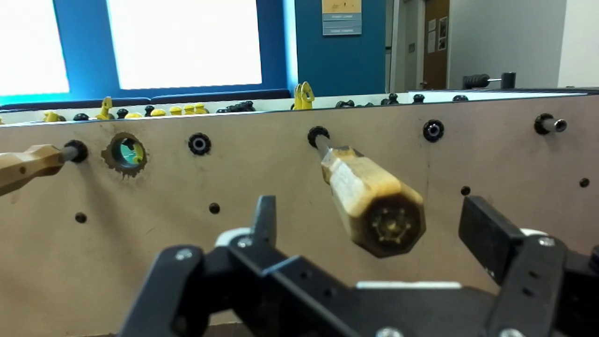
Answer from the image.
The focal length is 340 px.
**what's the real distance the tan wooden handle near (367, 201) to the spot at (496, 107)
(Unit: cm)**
approx 36.9 cm

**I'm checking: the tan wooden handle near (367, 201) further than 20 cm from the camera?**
no

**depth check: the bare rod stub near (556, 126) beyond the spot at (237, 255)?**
yes

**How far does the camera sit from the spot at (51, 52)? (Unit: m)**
About 2.327 m.

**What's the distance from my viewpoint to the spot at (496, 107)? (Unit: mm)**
Close to 428 mm.

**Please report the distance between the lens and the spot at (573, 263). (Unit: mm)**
The depth is 112 mm.

